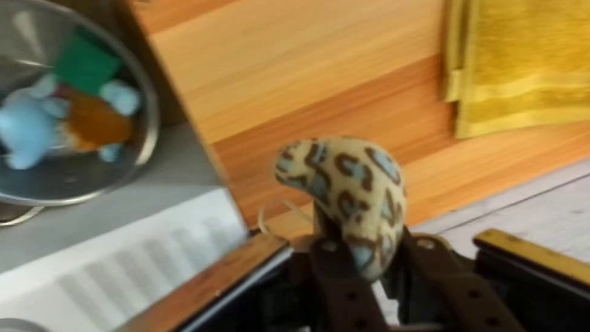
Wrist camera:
depth reading for pixel <364, 302>: 3.7 inches
3D distance between pixel <250, 143> and pixel <368, 35>: 3.1 inches
sensor-to-pixel <28, 228> distance: 10.5 inches
pixel <250, 143>-pixel <123, 99> closer to camera: pixel <250, 143>
nearer the camera, pixel <176, 187> or pixel <258, 97>: pixel <258, 97>
pixel <368, 35> observed depth: 8.5 inches
3D dist pixel <123, 99> to pixel <176, 187>: 2.6 inches
